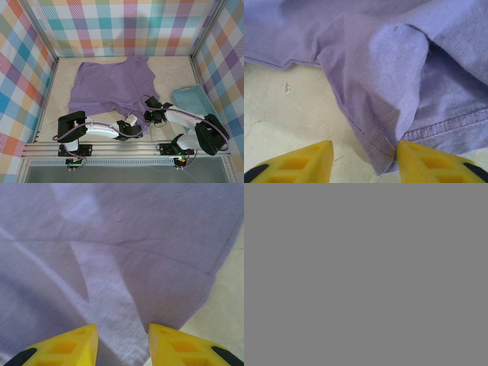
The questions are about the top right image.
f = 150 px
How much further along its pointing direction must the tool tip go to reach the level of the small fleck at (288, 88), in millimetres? 48 mm
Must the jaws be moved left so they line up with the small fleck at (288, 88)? yes
